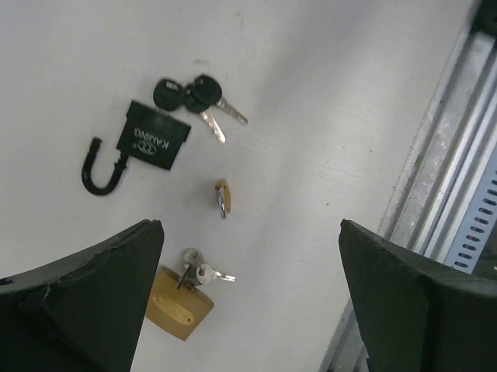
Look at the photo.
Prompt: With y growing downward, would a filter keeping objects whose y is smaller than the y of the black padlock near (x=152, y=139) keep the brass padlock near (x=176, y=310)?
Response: no

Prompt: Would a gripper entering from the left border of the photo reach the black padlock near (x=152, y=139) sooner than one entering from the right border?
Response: yes

